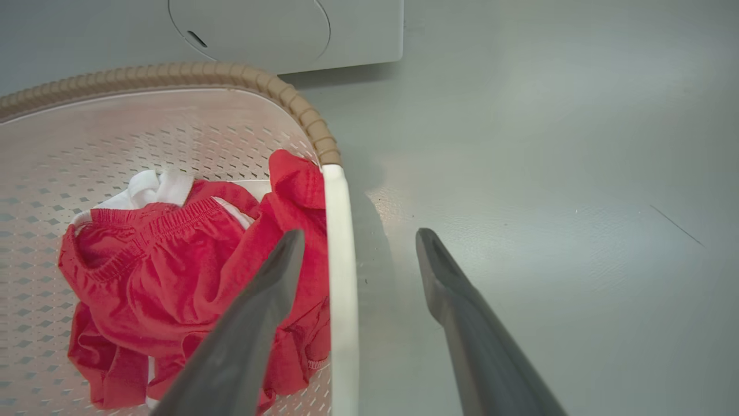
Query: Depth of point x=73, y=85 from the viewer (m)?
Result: Point x=73, y=85 sits 0.158 meters from the camera.
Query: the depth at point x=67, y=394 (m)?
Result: The camera is separated from point x=67, y=394 by 0.204 meters.
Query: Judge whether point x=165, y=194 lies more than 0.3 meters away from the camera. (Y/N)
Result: N.
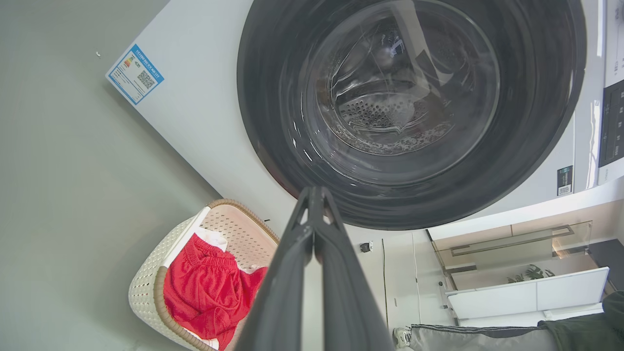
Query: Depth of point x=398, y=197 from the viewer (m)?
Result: Point x=398, y=197 sits 0.466 meters from the camera.
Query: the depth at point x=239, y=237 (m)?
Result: The camera is separated from point x=239, y=237 by 0.503 meters.
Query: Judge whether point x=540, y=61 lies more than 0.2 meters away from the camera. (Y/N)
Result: Y.
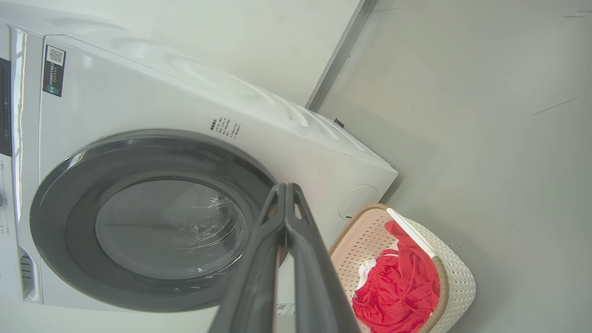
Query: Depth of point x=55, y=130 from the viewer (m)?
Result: Point x=55, y=130 sits 0.338 meters from the camera.
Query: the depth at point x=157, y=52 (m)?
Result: The camera is separated from point x=157, y=52 by 0.520 meters.
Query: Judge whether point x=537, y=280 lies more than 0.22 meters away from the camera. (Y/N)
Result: Y.
